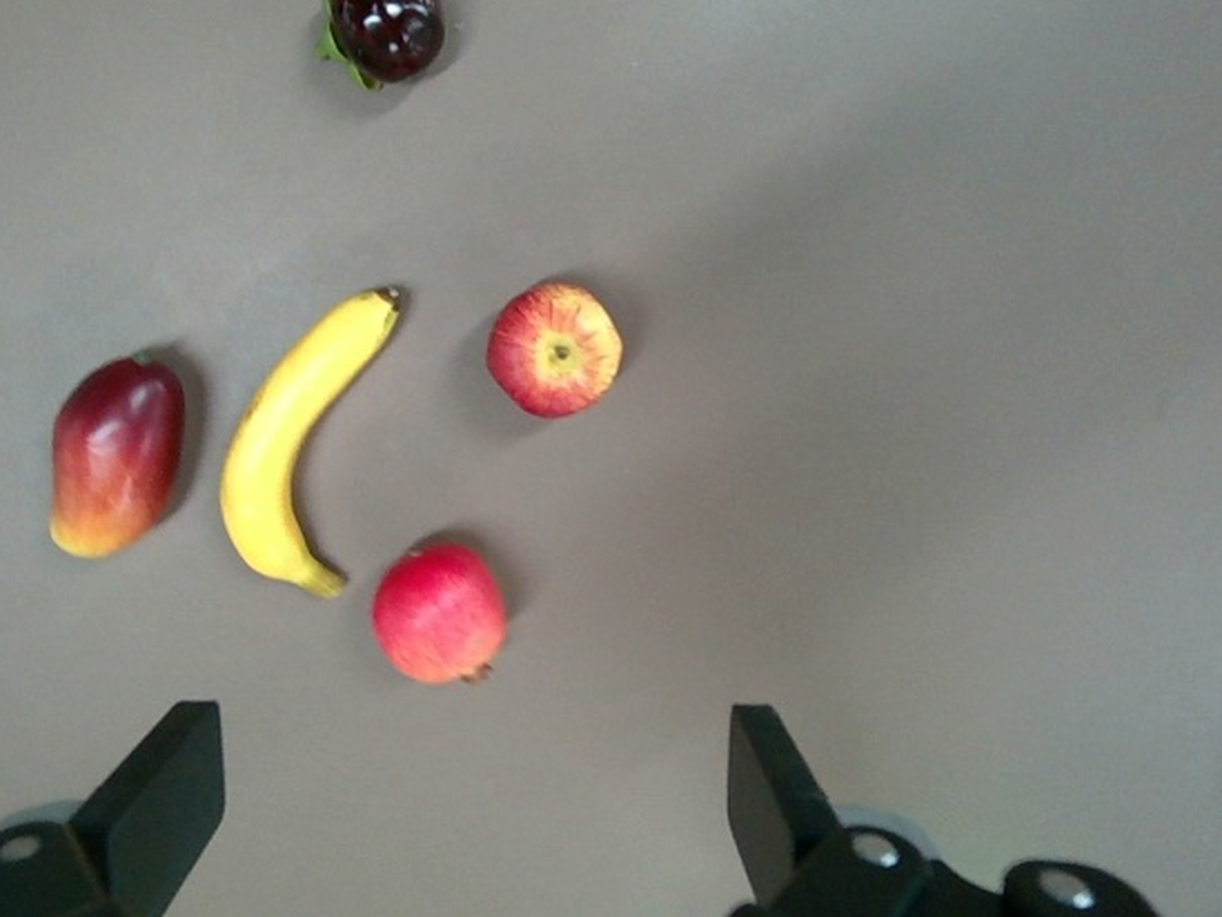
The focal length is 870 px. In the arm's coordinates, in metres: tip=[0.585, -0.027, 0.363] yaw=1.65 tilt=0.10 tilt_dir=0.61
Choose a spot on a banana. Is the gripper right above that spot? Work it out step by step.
Banana: pixel (290, 437)
Going straight down, the gripper lands at: (483, 421)
Error right in the image: about -0.110 m
Error up in the image: about 0.000 m
Image right, in the arm's axes = (cos(yaw), sin(yaw)) = (cos(1.65), sin(1.65)) = (-0.079, 0.997)
Image up, in the arm's axes = (-sin(yaw), cos(yaw)) = (-0.997, -0.079)
Move = error right * image right + error up * image up = -0.110 * (-0.079, 0.997) + 0.000 * (-0.997, -0.079) = (0.009, -0.110) m
New position = tip + move = (0.585, -0.027) + (0.009, -0.110) = (0.594, -0.137) m
Length of the move = sqrt(0.009^2 + (-0.110)^2) = 0.110 m
Lined up (within 0.02 m)? 0.110 >= 0.02, so no
